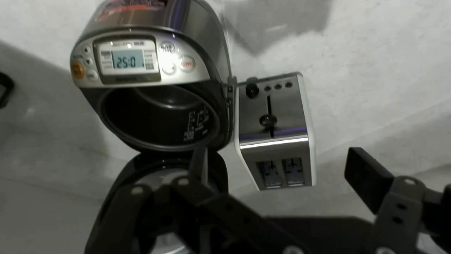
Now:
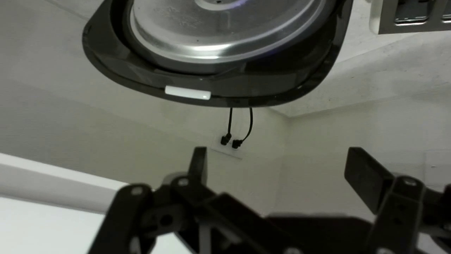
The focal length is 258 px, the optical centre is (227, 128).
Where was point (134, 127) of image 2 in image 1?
out of view
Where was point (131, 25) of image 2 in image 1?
hidden
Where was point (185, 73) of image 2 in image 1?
out of view
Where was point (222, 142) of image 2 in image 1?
out of view
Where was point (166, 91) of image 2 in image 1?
out of view
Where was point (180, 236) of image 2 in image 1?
on the gripper
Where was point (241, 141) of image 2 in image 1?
out of view
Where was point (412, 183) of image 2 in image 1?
on the gripper
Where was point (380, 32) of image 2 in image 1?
[260, 190]
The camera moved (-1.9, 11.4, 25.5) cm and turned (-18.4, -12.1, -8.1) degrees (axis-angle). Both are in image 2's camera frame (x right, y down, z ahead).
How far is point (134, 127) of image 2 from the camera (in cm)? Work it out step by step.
Same point in image 1: out of view, so can't triangulate
Depth ~ 65.3 cm
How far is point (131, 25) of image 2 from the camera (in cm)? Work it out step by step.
Same point in image 1: hidden, so can't triangulate
Depth ~ 24.5 cm
